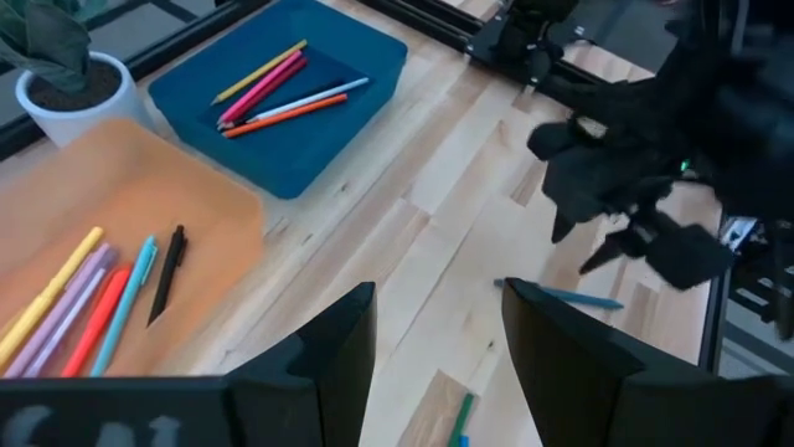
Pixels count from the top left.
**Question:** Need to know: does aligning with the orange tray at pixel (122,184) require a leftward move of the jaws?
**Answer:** yes

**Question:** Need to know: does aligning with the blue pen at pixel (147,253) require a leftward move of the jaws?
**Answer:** yes

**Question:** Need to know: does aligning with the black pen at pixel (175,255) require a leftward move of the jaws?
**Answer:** yes

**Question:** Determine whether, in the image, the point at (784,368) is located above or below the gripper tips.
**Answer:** below

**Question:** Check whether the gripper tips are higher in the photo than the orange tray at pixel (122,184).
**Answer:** no

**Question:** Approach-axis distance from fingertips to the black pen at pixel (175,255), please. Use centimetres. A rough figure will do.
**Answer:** about 25cm

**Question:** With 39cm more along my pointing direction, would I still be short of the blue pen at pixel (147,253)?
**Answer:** no

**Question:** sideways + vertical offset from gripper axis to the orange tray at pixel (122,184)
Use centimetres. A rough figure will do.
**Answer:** left: 30cm, then down: 4cm

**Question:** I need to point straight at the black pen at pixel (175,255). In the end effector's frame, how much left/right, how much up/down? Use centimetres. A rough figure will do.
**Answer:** left: 23cm, then down: 10cm

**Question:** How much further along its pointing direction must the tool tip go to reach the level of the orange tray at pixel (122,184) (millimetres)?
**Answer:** about 308mm

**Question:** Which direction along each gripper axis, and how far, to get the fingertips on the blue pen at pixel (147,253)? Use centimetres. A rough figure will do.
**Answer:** left: 25cm, then down: 10cm, then forward: 25cm

